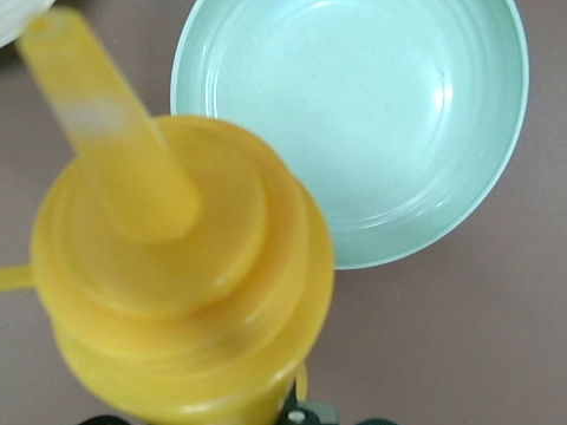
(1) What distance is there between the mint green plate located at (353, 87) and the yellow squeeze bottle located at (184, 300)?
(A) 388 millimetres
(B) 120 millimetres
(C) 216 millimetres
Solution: (C) 216 millimetres
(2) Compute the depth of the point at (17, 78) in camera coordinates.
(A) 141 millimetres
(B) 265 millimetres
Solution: (B) 265 millimetres
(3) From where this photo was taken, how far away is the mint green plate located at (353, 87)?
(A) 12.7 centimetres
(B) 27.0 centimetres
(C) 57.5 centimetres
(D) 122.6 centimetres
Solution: (B) 27.0 centimetres
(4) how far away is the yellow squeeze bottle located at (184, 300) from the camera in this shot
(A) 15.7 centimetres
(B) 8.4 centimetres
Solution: (B) 8.4 centimetres
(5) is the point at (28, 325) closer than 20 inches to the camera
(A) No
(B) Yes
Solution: (B) Yes
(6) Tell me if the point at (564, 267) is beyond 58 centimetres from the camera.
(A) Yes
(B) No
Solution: (B) No
